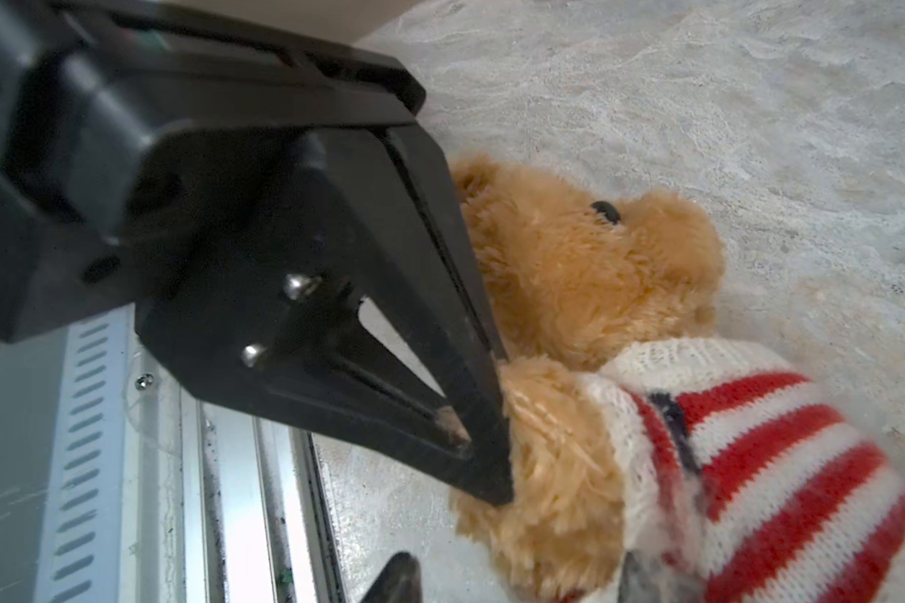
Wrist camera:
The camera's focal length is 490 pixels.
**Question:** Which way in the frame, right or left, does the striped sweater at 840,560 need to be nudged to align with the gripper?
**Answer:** left

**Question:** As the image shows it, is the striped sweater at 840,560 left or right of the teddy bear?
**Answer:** right

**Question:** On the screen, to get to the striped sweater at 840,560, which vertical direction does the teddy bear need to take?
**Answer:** down

